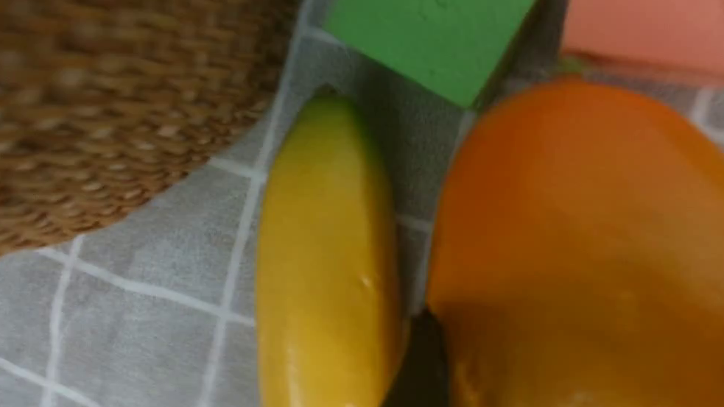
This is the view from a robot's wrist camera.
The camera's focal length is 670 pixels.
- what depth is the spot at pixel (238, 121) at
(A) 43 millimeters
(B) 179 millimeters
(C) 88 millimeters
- (B) 179 millimeters
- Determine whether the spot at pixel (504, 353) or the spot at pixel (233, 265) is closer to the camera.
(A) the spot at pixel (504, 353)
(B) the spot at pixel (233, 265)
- (A) the spot at pixel (504, 353)
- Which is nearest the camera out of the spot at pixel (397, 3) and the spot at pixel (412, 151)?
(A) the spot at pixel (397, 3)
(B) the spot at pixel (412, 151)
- (A) the spot at pixel (397, 3)
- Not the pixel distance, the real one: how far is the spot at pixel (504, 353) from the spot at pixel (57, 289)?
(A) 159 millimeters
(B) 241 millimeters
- (A) 159 millimeters
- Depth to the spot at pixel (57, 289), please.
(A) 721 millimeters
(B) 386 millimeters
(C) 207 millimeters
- (C) 207 millimeters
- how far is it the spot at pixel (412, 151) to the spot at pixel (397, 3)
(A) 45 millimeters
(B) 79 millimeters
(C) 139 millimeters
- (A) 45 millimeters
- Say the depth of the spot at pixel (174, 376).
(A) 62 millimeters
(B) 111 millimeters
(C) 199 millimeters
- (C) 199 millimeters
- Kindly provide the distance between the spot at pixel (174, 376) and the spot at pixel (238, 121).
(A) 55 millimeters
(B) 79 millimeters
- (B) 79 millimeters
